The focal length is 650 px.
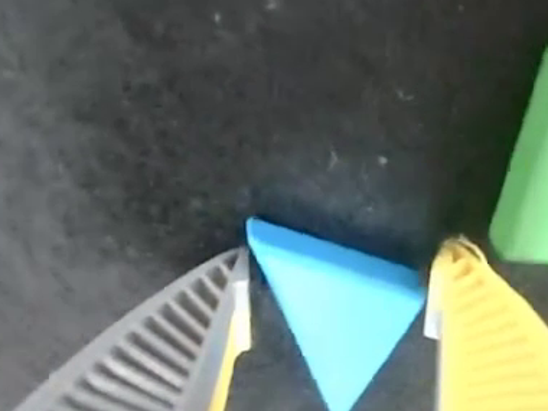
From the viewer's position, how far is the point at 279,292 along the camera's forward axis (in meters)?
0.107

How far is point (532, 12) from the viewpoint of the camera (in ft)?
0.310

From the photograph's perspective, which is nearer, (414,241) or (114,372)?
(114,372)

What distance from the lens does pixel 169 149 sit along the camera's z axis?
0.322ft

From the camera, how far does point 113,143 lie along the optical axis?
0.317 ft

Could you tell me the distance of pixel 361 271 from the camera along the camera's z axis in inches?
4.25

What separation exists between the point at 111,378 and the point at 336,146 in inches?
1.84

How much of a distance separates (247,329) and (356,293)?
19 millimetres

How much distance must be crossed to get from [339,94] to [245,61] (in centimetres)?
1.5

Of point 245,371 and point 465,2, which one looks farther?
point 245,371

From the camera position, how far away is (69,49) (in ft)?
0.291

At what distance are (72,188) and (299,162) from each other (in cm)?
3.5

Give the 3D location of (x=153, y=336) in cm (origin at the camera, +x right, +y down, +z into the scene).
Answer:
(-1.8, 1.9, 9.8)

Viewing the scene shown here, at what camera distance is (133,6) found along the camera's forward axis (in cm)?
8.6

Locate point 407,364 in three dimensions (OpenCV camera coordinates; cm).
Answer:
(2.6, 3.1, 12.9)

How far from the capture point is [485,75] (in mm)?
99

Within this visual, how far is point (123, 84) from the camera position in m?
0.092

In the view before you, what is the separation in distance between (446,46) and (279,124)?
27mm

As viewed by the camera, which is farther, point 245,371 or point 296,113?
point 245,371

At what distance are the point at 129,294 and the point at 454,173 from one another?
0.190 feet

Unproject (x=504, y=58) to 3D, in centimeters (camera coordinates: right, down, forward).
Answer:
(3.5, -2.2, 9.8)
